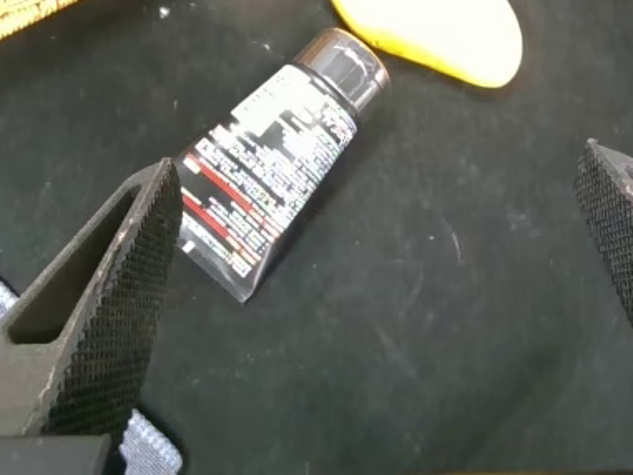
What is the true length of the black printed squeeze tube at x=255, y=166, not its size in pixels?
Roughly 13.0 centimetres at its longest.

Do you know how wide the black printed squeeze tube at x=255, y=166 is?
5.3 centimetres

For this image, determine the depth of the black printed squeeze tube at x=255, y=166.
25.0 centimetres from the camera.

